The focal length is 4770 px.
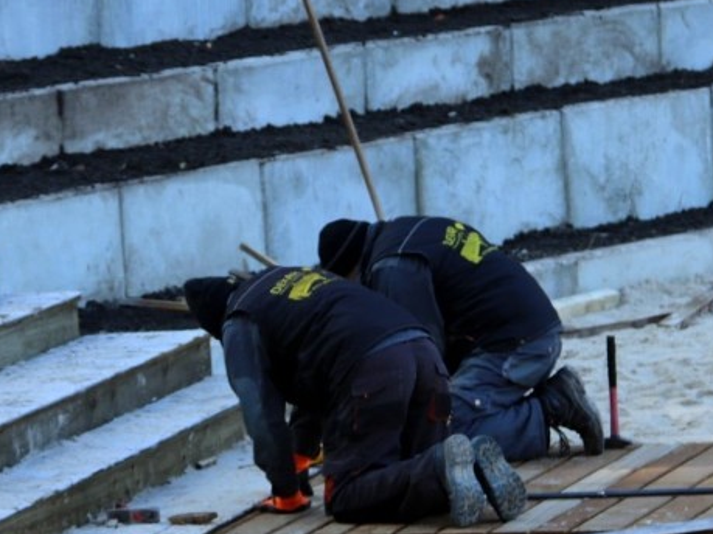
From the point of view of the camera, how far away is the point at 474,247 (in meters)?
16.5

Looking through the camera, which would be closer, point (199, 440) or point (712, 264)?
point (199, 440)

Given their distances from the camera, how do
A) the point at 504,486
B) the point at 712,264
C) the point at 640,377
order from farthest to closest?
the point at 712,264 → the point at 640,377 → the point at 504,486

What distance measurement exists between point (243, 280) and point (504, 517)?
59.8 inches

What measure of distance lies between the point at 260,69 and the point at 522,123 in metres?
1.51

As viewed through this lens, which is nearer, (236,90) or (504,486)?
(504,486)

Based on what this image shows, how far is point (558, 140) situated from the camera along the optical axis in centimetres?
2416

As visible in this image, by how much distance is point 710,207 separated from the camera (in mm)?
25284

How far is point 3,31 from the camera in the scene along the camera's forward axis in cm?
2244

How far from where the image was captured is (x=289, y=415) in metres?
17.7

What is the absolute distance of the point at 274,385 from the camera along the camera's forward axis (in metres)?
15.3

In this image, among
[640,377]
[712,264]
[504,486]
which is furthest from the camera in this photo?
[712,264]

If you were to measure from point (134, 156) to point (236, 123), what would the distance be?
1181mm

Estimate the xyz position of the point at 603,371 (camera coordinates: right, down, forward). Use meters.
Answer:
(1.03, 0.44, 19.95)

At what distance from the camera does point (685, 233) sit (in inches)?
935

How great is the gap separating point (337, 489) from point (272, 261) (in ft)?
19.6

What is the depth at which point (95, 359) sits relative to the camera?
58.8ft

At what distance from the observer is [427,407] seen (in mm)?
15413

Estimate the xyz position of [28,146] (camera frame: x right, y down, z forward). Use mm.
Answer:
(-1468, -539, 21375)

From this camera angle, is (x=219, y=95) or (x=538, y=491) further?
(x=219, y=95)

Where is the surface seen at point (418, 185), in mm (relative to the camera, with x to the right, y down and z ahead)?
(301, -394, 23080)

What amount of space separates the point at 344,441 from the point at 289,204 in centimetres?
671

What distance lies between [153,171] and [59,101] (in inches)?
21.2
